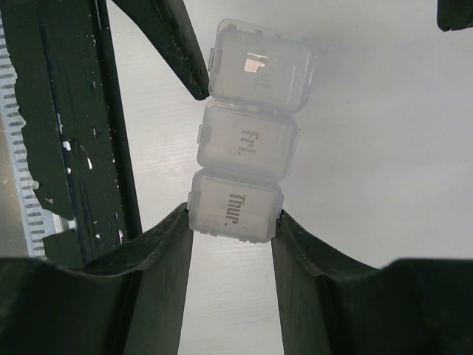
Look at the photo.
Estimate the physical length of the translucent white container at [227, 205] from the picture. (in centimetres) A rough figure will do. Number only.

4

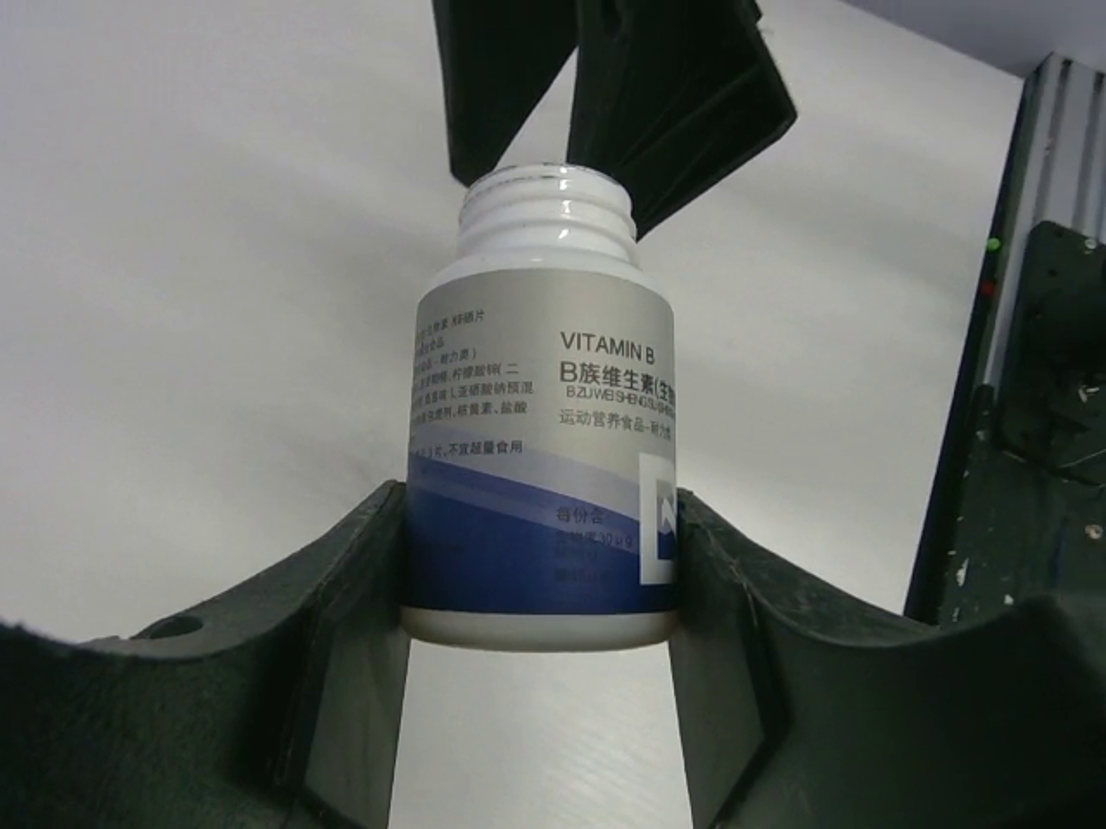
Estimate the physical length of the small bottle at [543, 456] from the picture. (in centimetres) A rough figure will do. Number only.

8

